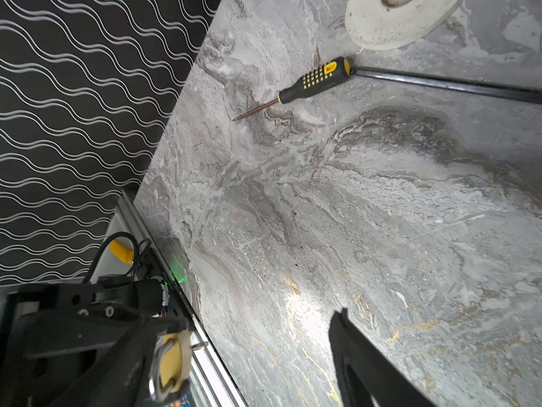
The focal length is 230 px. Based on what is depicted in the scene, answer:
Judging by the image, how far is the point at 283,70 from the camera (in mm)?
349

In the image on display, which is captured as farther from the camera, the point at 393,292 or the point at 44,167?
the point at 44,167

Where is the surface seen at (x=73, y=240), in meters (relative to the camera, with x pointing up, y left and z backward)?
(-0.090, 0.514, -0.533)

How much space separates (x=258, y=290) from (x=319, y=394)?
0.13 m

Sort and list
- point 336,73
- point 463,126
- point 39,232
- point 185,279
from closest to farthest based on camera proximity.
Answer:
point 463,126, point 336,73, point 185,279, point 39,232

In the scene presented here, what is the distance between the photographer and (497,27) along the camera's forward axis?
9.21 inches

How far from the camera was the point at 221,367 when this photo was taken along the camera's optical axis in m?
0.34

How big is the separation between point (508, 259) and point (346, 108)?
20.0cm

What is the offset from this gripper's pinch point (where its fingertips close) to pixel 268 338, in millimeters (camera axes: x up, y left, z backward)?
(-122, -8, -218)

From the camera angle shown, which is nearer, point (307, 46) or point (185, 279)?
point (307, 46)

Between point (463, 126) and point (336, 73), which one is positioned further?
point (336, 73)

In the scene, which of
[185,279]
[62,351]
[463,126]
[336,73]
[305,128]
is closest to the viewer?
[62,351]

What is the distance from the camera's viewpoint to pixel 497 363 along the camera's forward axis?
21.2cm

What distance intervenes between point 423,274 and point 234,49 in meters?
0.43

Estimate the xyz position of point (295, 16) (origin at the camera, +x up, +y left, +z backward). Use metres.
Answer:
(0.266, -0.036, -0.348)

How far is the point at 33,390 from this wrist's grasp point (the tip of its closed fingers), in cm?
11.4

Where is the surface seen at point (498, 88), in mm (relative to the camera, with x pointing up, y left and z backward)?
(96, -199, -227)

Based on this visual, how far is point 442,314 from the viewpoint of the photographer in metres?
0.23

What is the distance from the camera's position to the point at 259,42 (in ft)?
1.25

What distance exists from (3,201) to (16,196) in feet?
0.07

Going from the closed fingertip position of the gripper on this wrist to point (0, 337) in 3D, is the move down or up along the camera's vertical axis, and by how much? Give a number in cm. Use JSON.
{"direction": "down", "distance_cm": 2.1}

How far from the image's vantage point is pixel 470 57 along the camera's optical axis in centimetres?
24.1

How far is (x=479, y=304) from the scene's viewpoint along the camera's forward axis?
220mm

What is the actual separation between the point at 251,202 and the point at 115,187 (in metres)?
0.42

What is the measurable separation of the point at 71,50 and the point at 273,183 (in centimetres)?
43.1

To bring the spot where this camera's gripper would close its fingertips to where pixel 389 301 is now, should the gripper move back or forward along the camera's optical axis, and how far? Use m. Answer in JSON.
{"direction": "forward", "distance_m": 0.157}

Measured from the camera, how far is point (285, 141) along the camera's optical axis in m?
0.33
